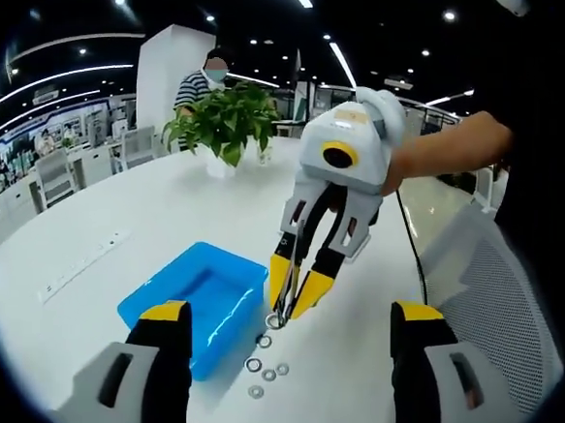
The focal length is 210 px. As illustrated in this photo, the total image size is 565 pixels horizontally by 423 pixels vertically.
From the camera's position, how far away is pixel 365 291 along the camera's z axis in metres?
0.28

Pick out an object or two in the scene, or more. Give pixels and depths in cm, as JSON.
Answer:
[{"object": "blue container", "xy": [199, 300], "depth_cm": 24.9}, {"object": "potted green plant", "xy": [223, 125], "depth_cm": 56.5}]

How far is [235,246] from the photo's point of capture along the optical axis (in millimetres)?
372

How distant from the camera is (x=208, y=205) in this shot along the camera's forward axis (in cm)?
50.9

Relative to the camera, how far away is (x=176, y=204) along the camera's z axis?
0.50 m

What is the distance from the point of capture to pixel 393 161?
0.634 ft

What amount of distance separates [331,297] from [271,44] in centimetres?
490.5

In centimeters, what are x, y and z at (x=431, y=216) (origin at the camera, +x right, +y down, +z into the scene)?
(219.0, 6.8, 242.9)

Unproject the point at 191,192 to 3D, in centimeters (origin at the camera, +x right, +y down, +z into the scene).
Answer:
(-27.8, -5.9, 58.0)

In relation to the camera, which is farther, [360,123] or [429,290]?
[429,290]

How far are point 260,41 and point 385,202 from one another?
4.53 metres

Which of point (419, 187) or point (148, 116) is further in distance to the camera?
point (419, 187)

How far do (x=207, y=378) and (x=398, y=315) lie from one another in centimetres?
20.1

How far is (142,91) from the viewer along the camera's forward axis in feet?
7.80

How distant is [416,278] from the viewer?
0.30m

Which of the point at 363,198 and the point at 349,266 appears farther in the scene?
the point at 349,266

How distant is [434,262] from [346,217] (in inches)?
11.70

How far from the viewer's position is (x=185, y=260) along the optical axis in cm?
26.2
